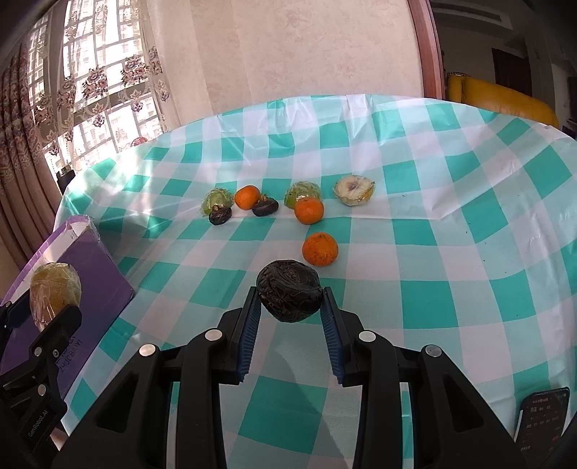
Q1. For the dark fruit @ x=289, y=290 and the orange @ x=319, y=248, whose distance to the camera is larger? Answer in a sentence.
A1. Comparing the dark fruit @ x=289, y=290 with the orange @ x=319, y=248, the object at greater depth is the orange.

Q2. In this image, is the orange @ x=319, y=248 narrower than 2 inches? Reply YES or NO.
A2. YES

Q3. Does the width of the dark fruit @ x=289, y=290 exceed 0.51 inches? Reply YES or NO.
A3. YES

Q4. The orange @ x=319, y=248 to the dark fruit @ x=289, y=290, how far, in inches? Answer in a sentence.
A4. The direct distance between the orange @ x=319, y=248 and the dark fruit @ x=289, y=290 works out to 4.8 inches.

